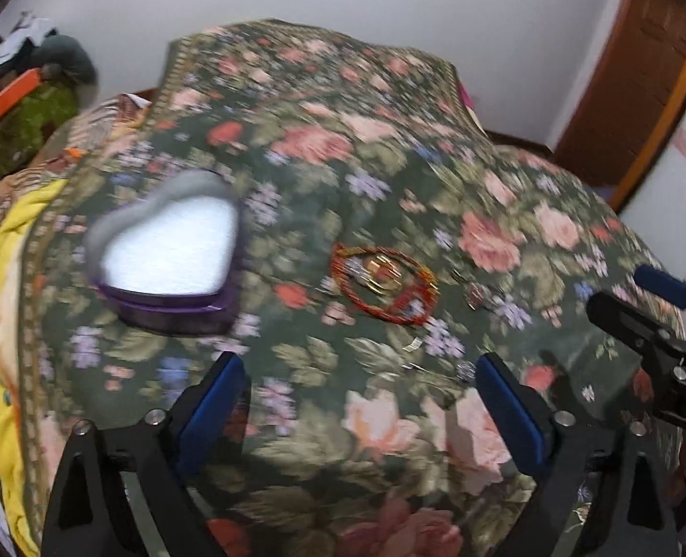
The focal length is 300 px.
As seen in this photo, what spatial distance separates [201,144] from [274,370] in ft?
0.632

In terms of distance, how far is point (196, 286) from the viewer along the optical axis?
0.121 m

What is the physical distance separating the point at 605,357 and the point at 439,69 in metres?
0.793

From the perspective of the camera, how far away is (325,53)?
542 millimetres

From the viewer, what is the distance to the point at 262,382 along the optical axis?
12.8cm

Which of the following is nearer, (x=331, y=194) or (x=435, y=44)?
(x=331, y=194)

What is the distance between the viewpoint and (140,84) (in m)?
0.975

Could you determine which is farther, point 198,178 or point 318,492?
point 198,178

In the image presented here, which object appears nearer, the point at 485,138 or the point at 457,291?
the point at 457,291

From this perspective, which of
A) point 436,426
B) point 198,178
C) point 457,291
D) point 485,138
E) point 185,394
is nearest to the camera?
point 185,394

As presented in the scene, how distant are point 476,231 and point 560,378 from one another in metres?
0.128

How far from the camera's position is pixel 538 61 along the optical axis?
115.2 centimetres

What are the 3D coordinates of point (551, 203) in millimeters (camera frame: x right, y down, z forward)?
(184, -67, 210)

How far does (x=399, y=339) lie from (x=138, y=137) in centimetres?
28.9

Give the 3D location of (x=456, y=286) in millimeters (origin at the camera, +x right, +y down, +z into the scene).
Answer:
(75, 5, 187)

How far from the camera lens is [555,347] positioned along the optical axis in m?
0.149

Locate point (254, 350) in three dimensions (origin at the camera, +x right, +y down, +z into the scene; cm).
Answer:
(-4.3, 3.5, 13.8)

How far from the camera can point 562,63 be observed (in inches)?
44.47

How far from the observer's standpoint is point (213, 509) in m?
0.086

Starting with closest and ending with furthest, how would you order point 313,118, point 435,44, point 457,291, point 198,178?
point 198,178
point 457,291
point 313,118
point 435,44

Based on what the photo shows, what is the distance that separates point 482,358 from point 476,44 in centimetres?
176.4

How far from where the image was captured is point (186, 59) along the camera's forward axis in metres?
0.407

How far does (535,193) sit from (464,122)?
49.8 cm
